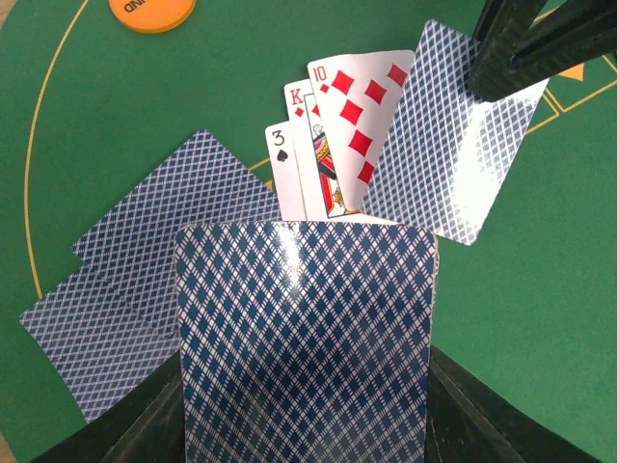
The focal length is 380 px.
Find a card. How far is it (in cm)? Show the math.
Location: (280, 140)
Edges: (273, 175), (298, 170)
Size in pixels = √((298 - 273)² + (175 - 170)²) = 25 px
Actual size ≈ 1.3 cm
Distance = focal length × actual size / size in pixels = 380 × 1.3 / 25 = 19.8 cm
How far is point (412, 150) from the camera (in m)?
0.173
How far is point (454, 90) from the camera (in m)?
0.164
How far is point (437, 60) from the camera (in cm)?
15.9
